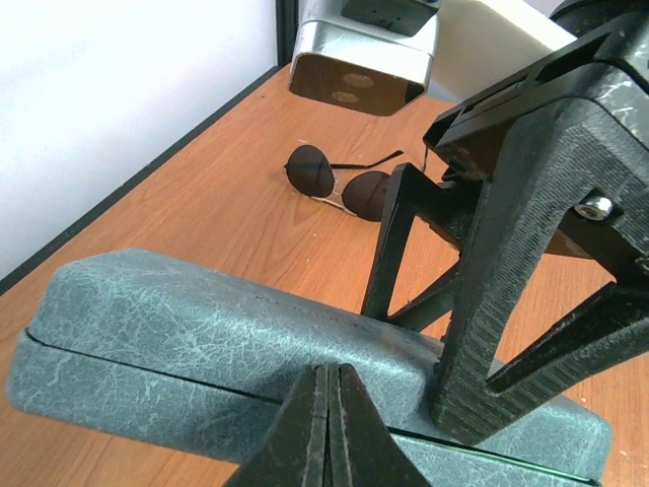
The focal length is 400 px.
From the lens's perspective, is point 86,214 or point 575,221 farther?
point 86,214

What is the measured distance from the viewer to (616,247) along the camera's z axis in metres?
0.090

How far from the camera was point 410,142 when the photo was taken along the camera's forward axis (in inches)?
21.31

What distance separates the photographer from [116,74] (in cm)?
41.8

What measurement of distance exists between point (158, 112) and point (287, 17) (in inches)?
12.75

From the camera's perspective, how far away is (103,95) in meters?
0.413

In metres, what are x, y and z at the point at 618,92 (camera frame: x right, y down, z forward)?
(0.058, -0.030, 0.076)

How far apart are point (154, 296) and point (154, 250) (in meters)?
0.323

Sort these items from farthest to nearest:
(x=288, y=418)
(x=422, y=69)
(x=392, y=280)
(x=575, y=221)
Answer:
(x=392, y=280) → (x=422, y=69) → (x=575, y=221) → (x=288, y=418)

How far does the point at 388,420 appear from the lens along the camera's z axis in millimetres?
102

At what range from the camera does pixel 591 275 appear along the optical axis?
1.295 feet

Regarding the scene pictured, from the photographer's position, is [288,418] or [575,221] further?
[575,221]

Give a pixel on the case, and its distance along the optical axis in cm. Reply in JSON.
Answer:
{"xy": [203, 325], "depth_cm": 9.5}

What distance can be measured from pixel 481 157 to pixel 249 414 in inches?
3.82

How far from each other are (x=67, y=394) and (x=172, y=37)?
0.494m

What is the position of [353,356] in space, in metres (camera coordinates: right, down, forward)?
(0.008, 0.029, 0.102)

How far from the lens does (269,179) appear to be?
0.474 meters

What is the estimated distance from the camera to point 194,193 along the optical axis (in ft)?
1.477

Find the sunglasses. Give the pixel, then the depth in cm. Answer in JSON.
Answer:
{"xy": [366, 195], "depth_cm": 41.6}
